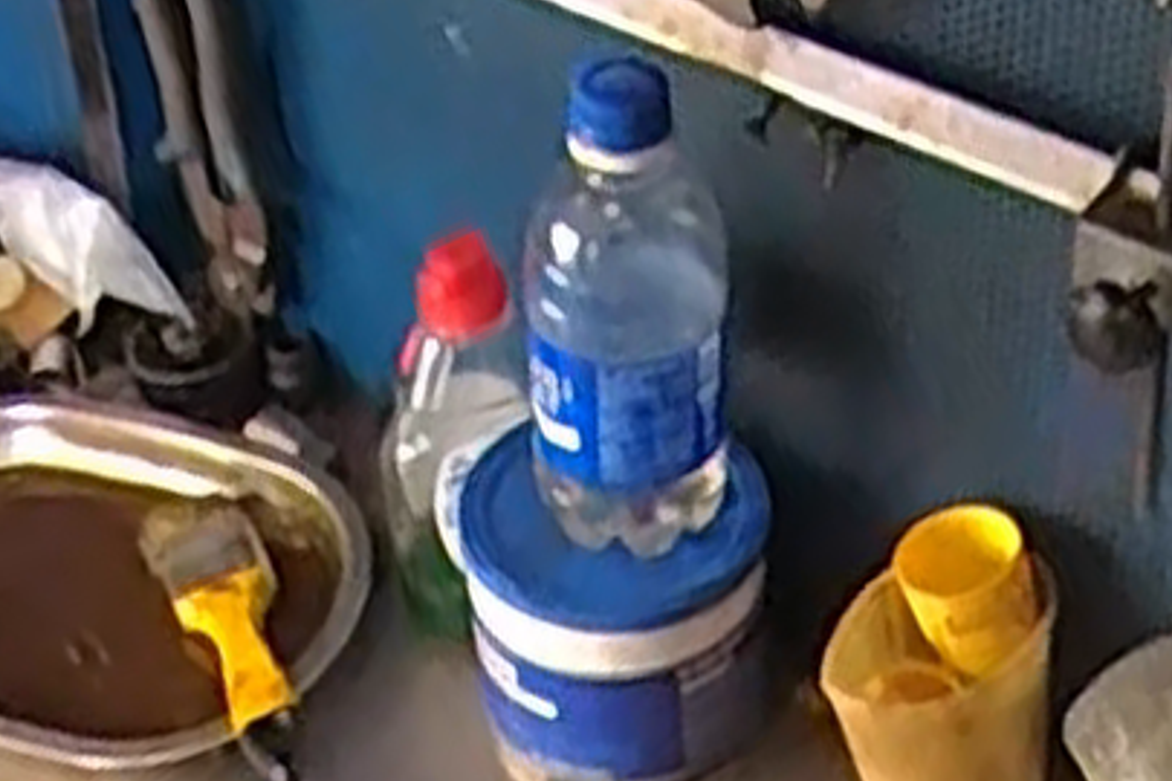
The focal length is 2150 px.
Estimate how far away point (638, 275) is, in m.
0.64
